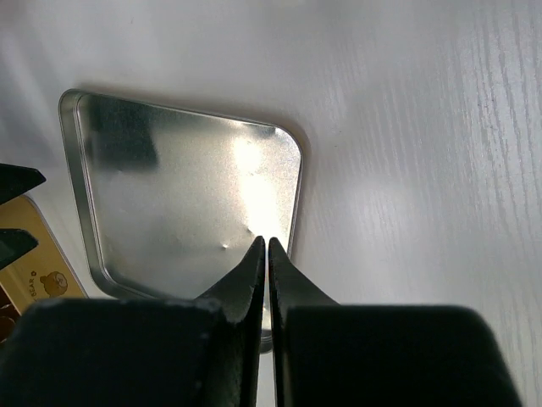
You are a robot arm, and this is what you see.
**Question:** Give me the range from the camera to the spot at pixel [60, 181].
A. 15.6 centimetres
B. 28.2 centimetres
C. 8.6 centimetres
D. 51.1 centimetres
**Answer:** B

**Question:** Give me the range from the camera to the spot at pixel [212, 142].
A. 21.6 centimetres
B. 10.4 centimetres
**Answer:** A

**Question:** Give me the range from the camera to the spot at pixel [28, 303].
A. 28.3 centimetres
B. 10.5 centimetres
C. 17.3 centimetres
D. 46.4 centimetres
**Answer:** A

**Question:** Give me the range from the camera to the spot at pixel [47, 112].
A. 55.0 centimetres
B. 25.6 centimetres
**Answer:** B

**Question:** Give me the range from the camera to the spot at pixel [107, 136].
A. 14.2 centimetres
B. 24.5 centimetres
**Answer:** B

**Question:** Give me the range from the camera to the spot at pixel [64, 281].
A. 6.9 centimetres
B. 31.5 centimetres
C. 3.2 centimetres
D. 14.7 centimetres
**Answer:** B

